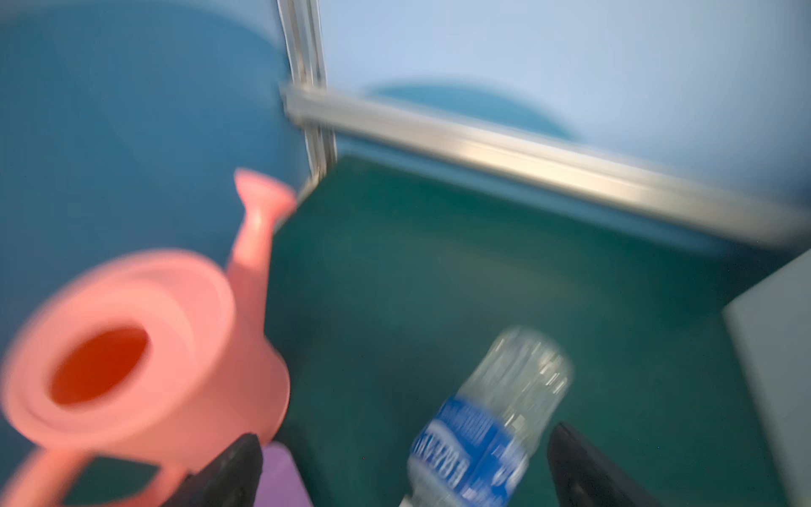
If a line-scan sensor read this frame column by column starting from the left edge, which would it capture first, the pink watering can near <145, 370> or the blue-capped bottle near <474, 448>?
The pink watering can
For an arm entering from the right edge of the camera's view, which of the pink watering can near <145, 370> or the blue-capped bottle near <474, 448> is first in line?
The blue-capped bottle
